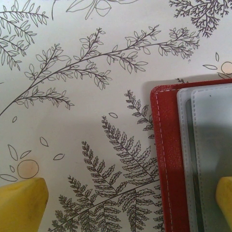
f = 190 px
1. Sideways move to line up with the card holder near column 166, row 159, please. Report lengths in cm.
1.3 cm to the right, roughly.
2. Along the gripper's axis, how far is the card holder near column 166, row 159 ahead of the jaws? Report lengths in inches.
Something like 0.3 in.
